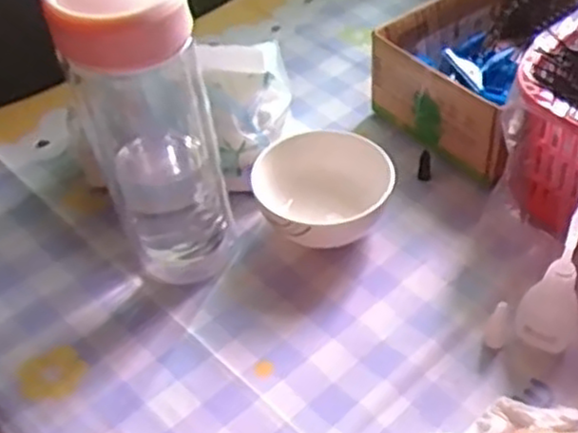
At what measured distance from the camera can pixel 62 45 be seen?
1.237 ft

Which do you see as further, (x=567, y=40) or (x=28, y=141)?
(x=28, y=141)

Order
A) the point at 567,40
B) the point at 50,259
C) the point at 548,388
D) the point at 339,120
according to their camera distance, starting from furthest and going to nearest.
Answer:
the point at 339,120, the point at 50,259, the point at 567,40, the point at 548,388

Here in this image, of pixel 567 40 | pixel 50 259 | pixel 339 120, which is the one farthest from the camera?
pixel 339 120

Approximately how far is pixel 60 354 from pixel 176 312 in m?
0.068

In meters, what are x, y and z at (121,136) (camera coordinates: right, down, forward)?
(-0.092, -0.044, 0.442)

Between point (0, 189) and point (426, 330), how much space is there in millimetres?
320

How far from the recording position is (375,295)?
17.88 inches

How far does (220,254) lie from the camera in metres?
0.488

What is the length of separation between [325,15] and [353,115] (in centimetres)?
15.5

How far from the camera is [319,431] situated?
393 millimetres

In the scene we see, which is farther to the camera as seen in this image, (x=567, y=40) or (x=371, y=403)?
(x=567, y=40)

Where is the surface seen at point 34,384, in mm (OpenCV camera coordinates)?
(-139, 96, 429)

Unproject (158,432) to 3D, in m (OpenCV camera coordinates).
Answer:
(-0.069, 0.119, 0.402)

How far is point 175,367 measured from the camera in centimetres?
43.0

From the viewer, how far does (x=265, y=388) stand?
41.6 centimetres

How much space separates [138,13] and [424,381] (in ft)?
0.789

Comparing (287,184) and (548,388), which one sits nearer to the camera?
(548,388)

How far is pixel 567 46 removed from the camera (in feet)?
1.447

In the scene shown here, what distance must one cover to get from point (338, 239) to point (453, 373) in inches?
4.37

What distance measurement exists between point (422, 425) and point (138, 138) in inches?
9.25

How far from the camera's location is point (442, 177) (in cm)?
52.7

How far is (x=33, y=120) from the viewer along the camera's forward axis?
604 mm
